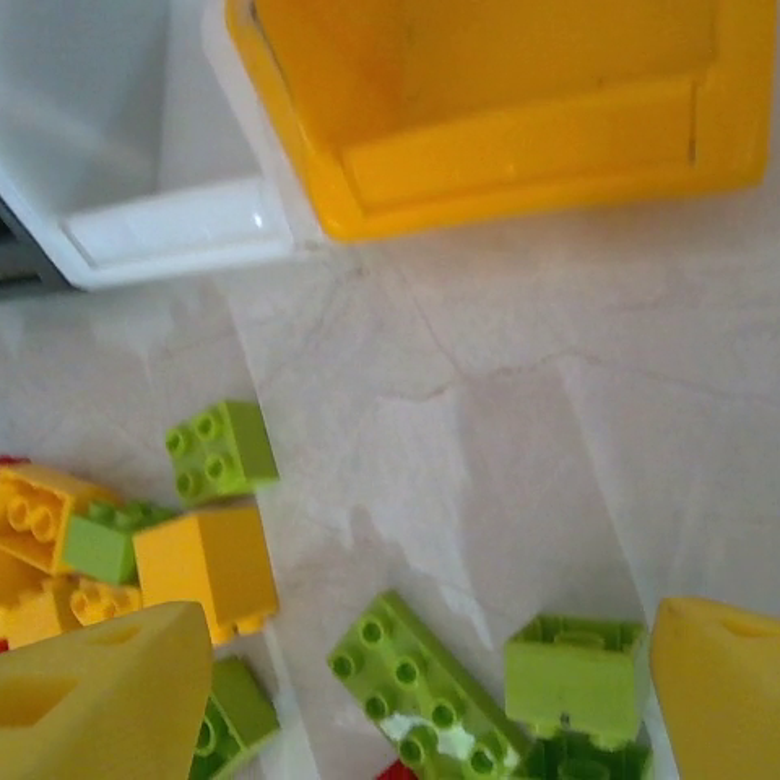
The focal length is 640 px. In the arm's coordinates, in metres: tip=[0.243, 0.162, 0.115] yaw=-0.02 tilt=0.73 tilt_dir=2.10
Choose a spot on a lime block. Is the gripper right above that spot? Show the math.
Lime block: at (572, 665)
Going straight down, the gripper lands at: (580, 558)
Error right in the image ≈ 0.003 m
Error up in the image ≈ -0.022 m
Image right, in the arm's axes = (cos(yaw), sin(yaw)) = (cos(-0.02), sin(-0.02)) = (1.000, -0.020)
Image up, in the arm's axes = (-sin(yaw), cos(yaw)) = (0.020, 1.000)
Move = error right · image right + error up · image up = 0.003 · (1.000, -0.020) + (-0.022) · (0.020, 1.000) = (0.003, -0.022) m
Target = tip + move = (0.243, 0.162) + (0.003, -0.022) = (0.246, 0.140) m
Length of the move = √(0.003² + (-0.022)²) = 0.022 m
Lined up (within 0.02 m)? 0.022 ≥ 0.02, so no
